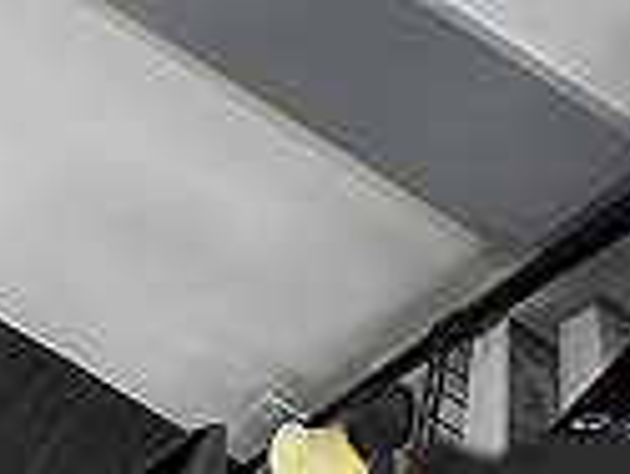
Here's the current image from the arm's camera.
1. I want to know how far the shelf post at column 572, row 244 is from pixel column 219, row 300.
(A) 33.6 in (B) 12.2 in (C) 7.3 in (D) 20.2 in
D
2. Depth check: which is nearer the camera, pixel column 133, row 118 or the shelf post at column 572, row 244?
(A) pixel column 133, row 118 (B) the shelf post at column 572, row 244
B
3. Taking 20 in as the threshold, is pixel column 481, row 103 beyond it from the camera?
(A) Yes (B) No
B
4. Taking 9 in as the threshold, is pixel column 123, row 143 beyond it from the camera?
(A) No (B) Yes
B
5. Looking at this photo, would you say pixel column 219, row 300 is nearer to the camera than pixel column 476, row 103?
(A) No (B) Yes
A
